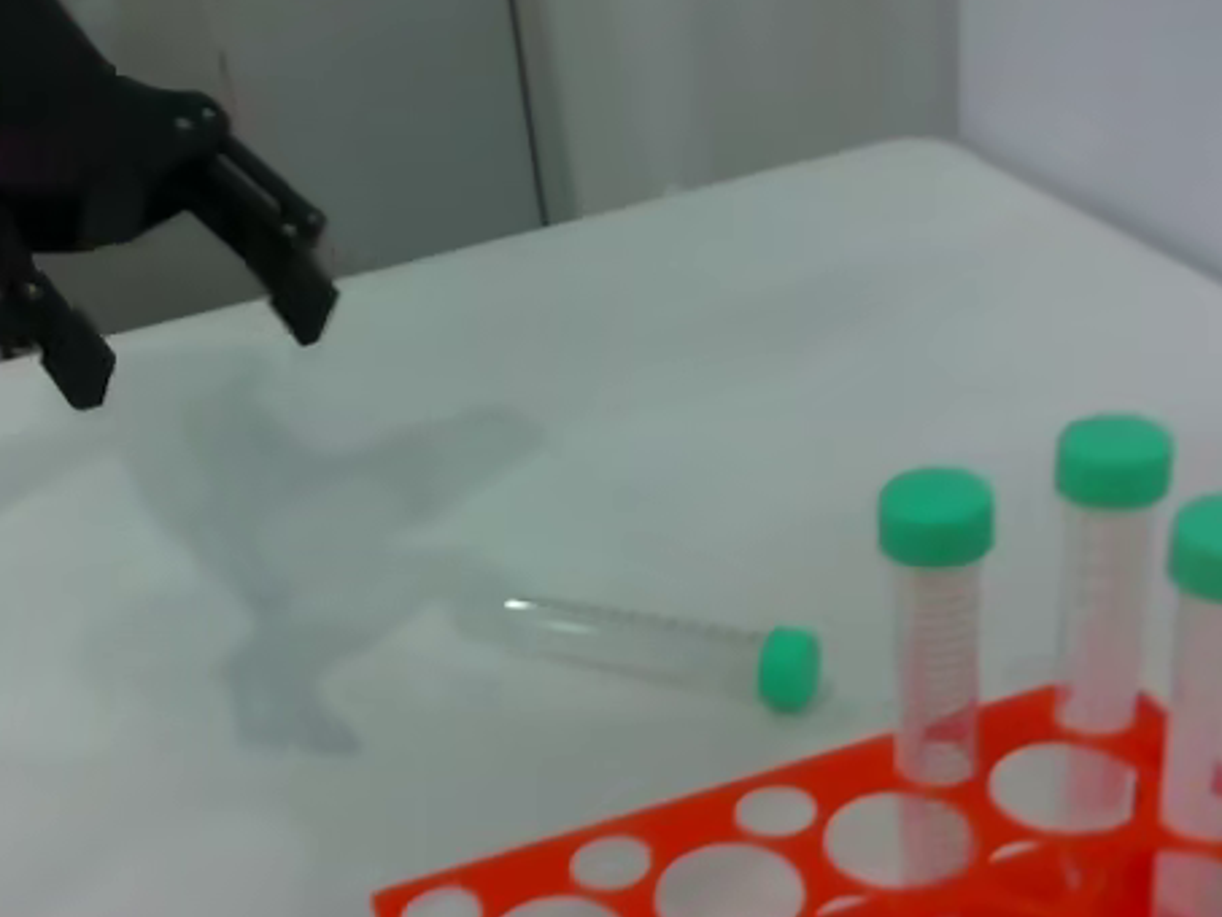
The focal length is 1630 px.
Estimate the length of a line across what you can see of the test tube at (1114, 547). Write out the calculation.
Real size ~ 6.4 cm
Opposite edges: (1114, 416), (1114, 732)
Size in the image = 732 - 416 = 316 px
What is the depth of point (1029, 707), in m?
0.340
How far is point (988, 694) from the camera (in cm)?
43.9
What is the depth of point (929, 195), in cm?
73.6
